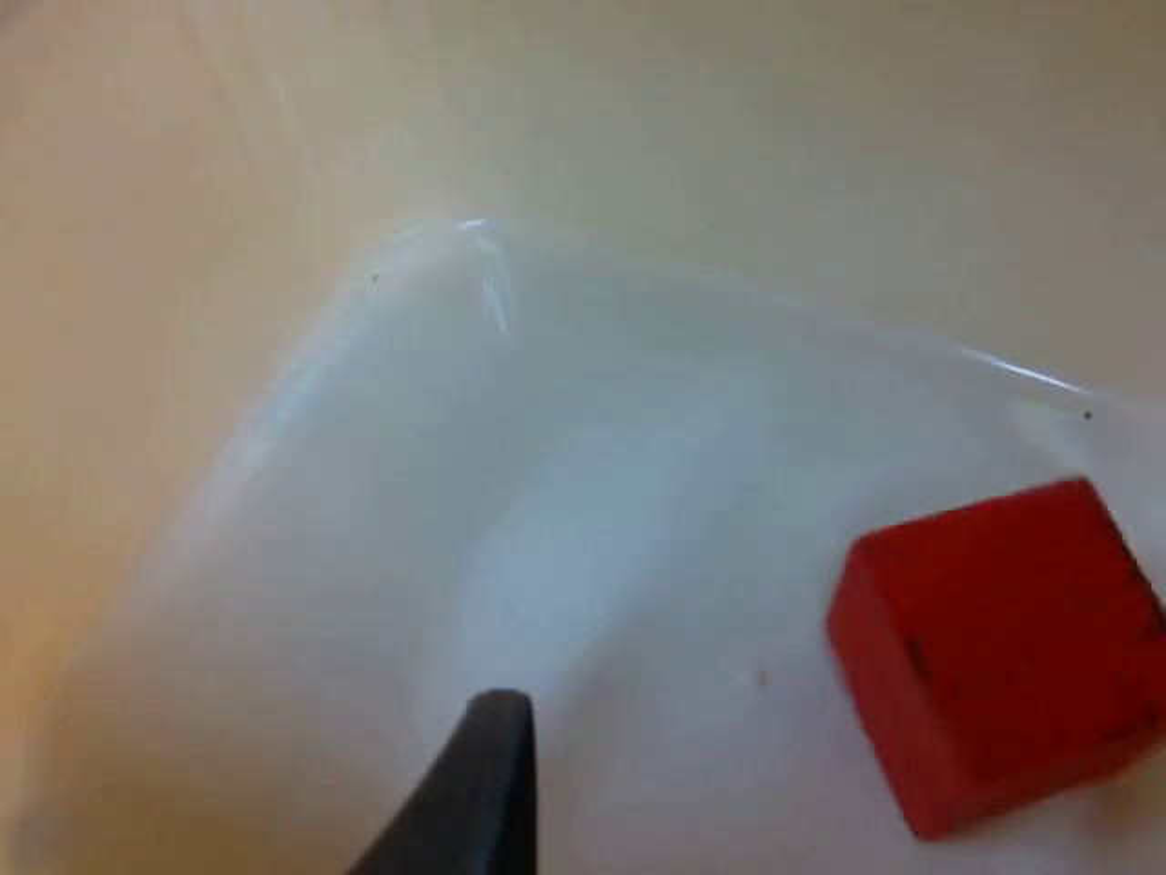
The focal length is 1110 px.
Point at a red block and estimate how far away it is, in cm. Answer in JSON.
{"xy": [997, 646], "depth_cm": 19.8}
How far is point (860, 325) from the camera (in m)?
0.300
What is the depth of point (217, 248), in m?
0.267
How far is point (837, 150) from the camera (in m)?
0.257
